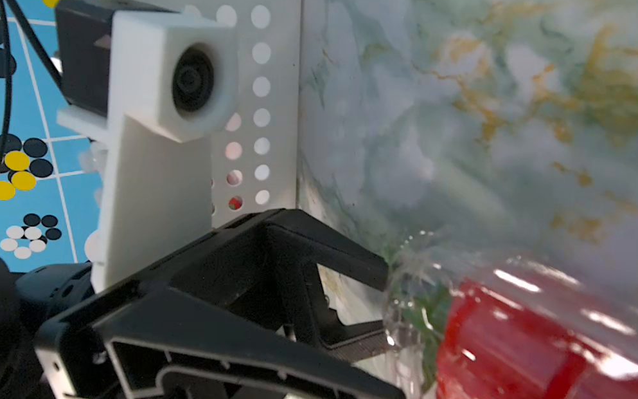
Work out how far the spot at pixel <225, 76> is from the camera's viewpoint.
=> 13.3 cm, roughly.
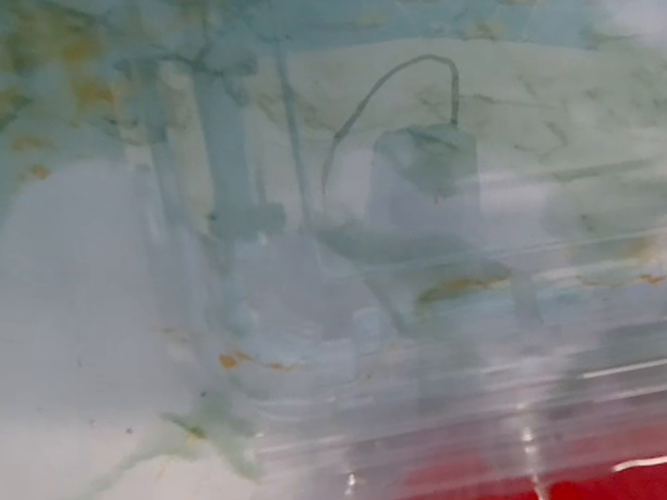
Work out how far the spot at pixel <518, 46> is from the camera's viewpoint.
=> 10.7 cm, roughly.
